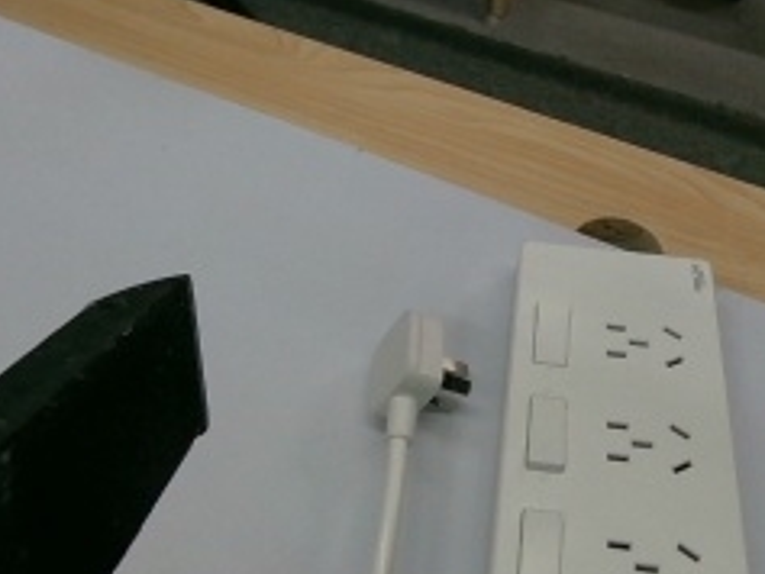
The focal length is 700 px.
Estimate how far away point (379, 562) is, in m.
0.23
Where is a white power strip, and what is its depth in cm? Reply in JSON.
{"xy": [618, 543], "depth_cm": 23.6}
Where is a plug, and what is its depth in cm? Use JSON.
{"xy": [421, 378], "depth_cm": 26.2}
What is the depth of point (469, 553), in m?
0.26
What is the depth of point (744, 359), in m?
0.31
